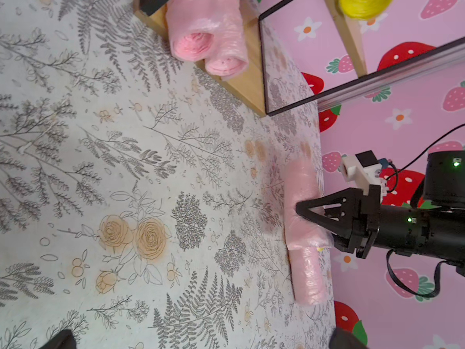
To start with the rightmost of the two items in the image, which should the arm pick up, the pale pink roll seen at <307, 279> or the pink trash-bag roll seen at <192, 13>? the pale pink roll
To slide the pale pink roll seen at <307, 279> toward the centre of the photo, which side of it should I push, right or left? right
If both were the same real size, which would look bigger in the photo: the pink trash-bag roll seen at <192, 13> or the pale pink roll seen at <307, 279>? the pink trash-bag roll
